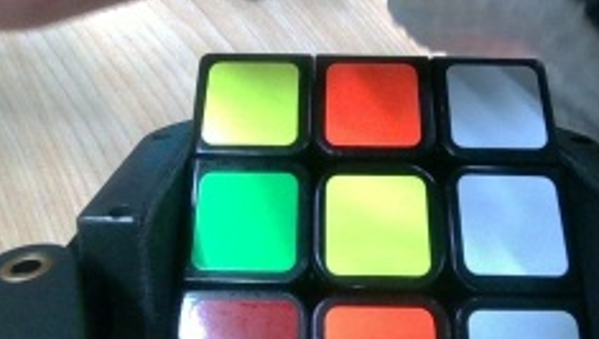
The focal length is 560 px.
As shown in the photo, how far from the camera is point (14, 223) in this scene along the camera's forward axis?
0.18 metres

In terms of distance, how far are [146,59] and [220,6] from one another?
44mm

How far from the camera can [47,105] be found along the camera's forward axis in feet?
0.67

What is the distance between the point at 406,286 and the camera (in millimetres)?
69

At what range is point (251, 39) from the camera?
232 millimetres

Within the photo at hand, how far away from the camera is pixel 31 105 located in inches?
7.95

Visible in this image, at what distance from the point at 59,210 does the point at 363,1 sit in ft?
0.52

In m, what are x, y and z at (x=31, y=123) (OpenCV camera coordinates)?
(-0.095, -0.016, 0.197)

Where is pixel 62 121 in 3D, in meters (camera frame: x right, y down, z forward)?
(-0.085, -0.018, 0.200)

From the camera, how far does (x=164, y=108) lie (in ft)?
0.68

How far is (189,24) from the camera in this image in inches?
9.18

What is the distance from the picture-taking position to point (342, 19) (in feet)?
0.80

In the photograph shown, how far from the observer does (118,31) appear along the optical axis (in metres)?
0.23

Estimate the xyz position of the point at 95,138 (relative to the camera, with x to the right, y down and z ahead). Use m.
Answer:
(-0.072, -0.011, 0.197)
